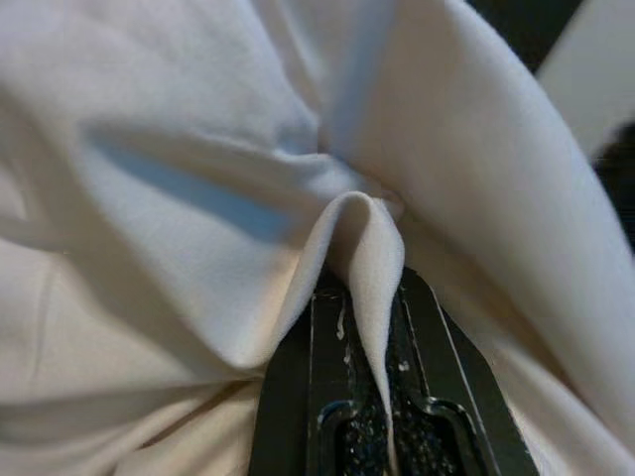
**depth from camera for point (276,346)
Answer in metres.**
0.07 m.

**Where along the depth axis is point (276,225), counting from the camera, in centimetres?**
8 cm.

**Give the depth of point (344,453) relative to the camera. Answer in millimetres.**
54 mm.

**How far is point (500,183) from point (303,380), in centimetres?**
4 cm.

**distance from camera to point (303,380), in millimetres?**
63 mm.

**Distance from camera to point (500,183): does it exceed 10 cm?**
Nope.

